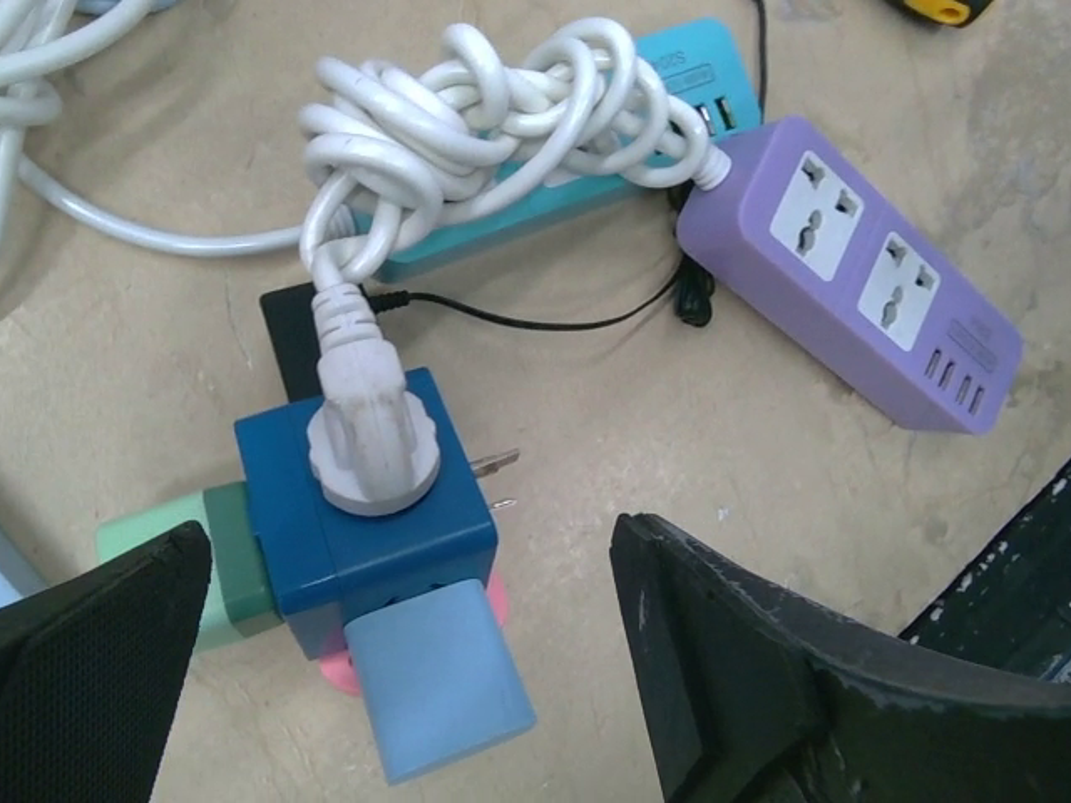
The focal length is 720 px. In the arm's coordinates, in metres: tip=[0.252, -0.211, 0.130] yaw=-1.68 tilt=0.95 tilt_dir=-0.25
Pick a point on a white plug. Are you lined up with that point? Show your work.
White plug: pixel (374, 455)
Spot straight below the gripper: (402, 516)
Error right in the picture ≈ -0.008 m
Error up in the picture ≈ 0.014 m
Picture right, in the arm's axes = (cos(yaw), sin(yaw)) = (cos(-1.68), sin(-1.68)) = (-0.109, -0.994)
Picture up, in the arm's axes = (-sin(yaw), cos(yaw)) = (0.994, -0.109)
Move = error right × picture right + error up × picture up = -0.008 × (-0.109, -0.994) + 0.014 × (0.994, -0.109) = (0.015, 0.006) m
Target = tip + move = (0.252, -0.211) + (0.015, 0.006) = (0.267, -0.205) m
Distance to move = √(0.015² + 0.006²) = 0.016 m
Lined up (within 0.02 m)? 0.016 < 0.02, so yes
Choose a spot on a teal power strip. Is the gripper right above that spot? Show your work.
Teal power strip: pixel (693, 54)
Spot straight below the gripper: (402, 516)
Error right in the picture ≈ 0.114 m
Error up in the picture ≈ 0.166 m
Picture right, in the arm's axes = (cos(yaw), sin(yaw)) = (cos(-1.68), sin(-1.68)) = (-0.109, -0.994)
Picture up, in the arm's axes = (-sin(yaw), cos(yaw)) = (0.994, -0.109)
Move = error right × picture right + error up × picture up = 0.114 × (-0.109, -0.994) + 0.166 × (0.994, -0.109) = (0.153, -0.131) m
Target = tip + move = (0.252, -0.211) + (0.153, -0.131) = (0.405, -0.342) m
Distance to move = √(0.153² + (-0.131)²) = 0.201 m
Lined up (within 0.02 m)? 0.201 ≥ 0.02, so no
